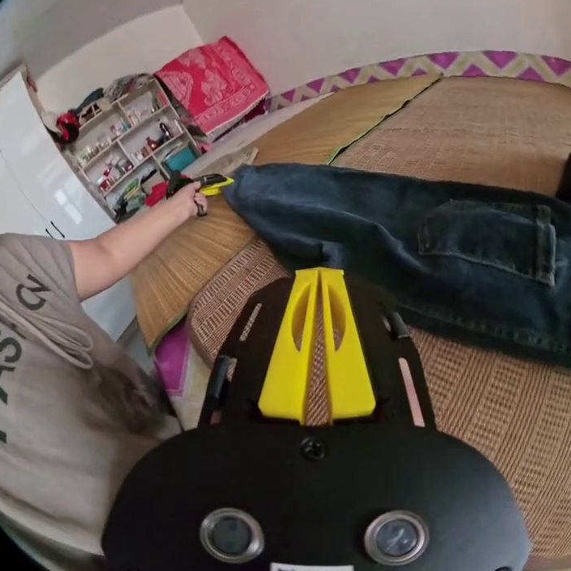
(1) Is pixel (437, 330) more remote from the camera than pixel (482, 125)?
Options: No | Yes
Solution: No
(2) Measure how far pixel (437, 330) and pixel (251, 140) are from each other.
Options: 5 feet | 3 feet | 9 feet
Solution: 9 feet
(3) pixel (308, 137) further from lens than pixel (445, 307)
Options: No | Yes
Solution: Yes
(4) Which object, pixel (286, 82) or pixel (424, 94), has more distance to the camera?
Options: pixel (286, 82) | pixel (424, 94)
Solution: pixel (286, 82)
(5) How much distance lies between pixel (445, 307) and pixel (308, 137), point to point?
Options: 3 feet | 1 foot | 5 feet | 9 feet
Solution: 5 feet
